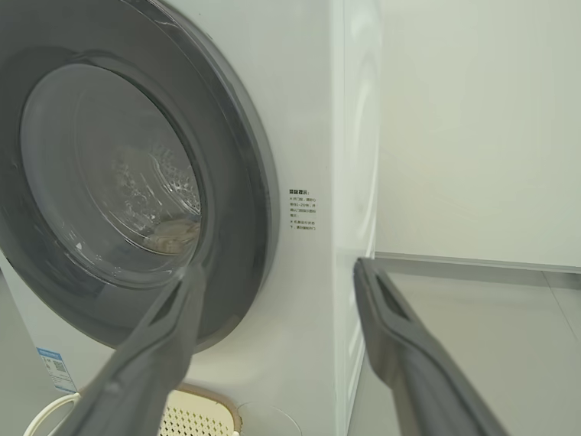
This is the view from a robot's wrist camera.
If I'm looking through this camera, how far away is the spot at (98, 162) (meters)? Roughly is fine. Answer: 0.54 meters
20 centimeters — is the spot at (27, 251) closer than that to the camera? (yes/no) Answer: no
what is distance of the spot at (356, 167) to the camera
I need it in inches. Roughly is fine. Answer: 19 inches
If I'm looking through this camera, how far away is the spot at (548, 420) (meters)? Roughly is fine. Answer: 0.65 meters
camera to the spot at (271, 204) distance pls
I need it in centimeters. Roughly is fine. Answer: 39 centimeters
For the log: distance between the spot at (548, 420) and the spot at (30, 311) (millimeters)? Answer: 927 millimeters
